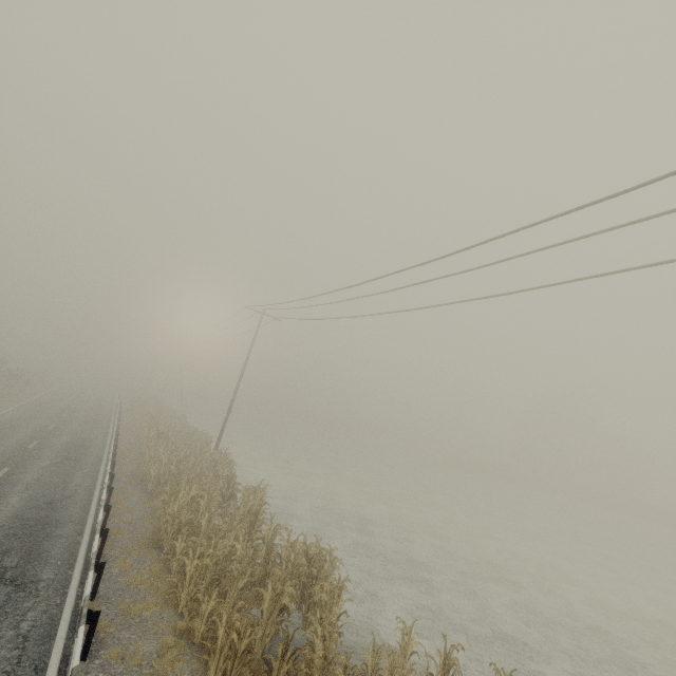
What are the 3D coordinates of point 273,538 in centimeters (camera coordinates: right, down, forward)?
(-244, 752, 1270)

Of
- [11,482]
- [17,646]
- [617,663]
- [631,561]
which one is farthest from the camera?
[631,561]

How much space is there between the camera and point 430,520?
24500mm

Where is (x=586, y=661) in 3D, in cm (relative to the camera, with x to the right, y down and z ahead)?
(838, 1090, 1138)

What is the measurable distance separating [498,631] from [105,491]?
50.7 ft

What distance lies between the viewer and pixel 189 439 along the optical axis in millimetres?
26328

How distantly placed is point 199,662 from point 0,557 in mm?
6453

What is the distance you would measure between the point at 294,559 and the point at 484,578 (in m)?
11.2

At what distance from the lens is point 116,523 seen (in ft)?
42.7

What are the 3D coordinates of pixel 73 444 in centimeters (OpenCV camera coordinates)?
(-1670, 670, 2133)

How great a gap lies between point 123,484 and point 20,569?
28.4ft

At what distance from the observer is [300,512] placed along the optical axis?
767 inches

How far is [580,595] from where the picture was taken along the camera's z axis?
16.9 metres

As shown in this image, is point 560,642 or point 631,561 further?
point 631,561

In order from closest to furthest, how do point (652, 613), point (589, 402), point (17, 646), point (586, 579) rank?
point (17, 646), point (652, 613), point (586, 579), point (589, 402)

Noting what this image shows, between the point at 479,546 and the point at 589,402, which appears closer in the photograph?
the point at 479,546

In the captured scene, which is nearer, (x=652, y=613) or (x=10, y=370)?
(x=652, y=613)

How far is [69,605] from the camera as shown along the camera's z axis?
8164 mm

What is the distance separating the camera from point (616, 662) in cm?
1170
